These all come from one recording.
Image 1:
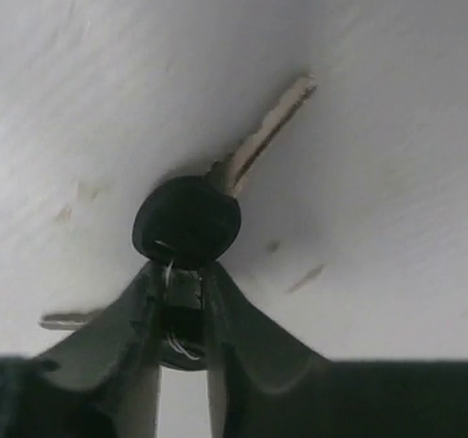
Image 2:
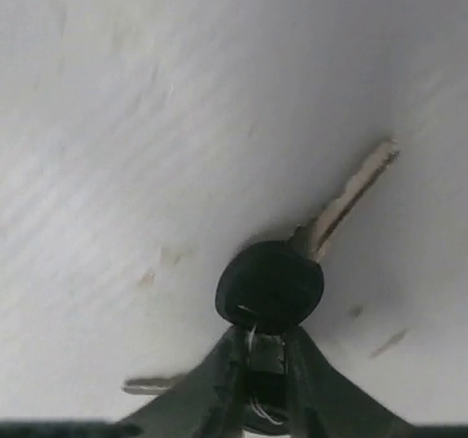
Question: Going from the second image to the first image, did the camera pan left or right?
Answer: right

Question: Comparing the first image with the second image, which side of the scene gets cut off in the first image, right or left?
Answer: left

